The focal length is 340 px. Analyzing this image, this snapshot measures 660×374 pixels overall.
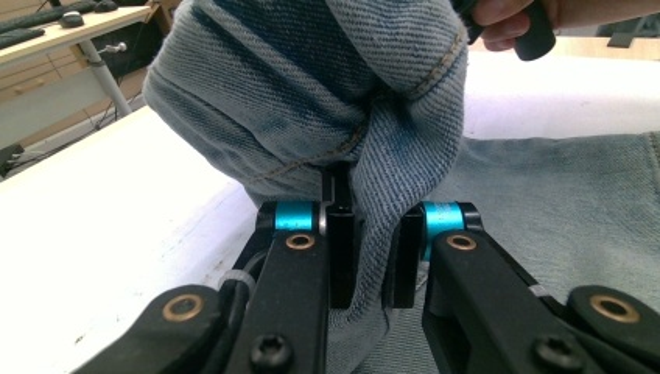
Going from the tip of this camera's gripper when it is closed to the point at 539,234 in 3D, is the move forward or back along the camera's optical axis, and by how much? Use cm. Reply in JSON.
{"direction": "forward", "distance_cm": 6.7}

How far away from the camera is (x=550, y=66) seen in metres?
0.334

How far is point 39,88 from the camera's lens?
1.429m

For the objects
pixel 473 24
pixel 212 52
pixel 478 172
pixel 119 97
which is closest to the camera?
pixel 212 52

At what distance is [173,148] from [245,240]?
0.508ft

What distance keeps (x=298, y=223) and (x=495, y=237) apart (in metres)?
0.138

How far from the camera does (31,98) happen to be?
4.600ft

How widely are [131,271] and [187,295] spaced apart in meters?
0.171

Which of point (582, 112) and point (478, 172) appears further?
point (582, 112)

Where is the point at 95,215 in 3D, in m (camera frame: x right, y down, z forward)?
(-0.175, 0.022, 0.249)

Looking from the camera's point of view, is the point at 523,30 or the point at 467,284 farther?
the point at 523,30

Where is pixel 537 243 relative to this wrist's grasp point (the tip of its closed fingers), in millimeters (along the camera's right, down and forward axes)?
(99, 23, 62)

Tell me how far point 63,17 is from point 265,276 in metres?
1.600

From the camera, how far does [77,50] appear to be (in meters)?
1.509

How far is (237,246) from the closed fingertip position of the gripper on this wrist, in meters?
0.116

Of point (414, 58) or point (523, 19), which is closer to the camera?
point (414, 58)

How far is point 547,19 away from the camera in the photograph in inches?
7.91

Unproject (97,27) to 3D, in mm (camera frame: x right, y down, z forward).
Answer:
(-810, -554, 1163)

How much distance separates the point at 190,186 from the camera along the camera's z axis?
0.261m

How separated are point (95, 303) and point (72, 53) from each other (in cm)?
182.0

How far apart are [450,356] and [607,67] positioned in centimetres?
37.0

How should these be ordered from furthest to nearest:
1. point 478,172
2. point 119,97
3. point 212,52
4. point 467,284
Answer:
point 119,97, point 478,172, point 212,52, point 467,284

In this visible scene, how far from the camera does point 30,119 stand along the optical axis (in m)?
1.412

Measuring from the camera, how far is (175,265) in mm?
200

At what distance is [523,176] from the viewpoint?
21.6cm

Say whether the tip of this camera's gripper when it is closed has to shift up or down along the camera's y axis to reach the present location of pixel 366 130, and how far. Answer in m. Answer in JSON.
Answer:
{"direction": "up", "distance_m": 0.023}

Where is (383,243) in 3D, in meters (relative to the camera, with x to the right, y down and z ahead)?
(0.013, 0.014, 0.085)
